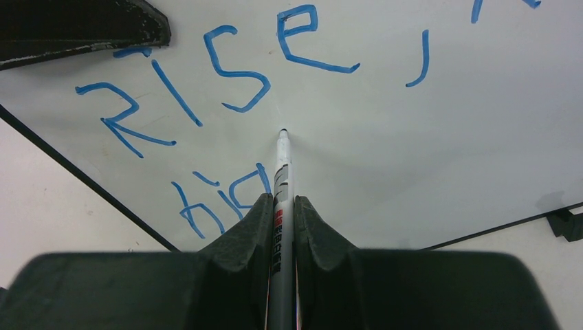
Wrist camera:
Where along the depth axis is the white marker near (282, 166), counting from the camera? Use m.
0.155 m
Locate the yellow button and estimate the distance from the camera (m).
Not in this picture
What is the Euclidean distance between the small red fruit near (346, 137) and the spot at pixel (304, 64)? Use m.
No small red fruit visible
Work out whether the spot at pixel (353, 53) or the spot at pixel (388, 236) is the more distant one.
The spot at pixel (388, 236)
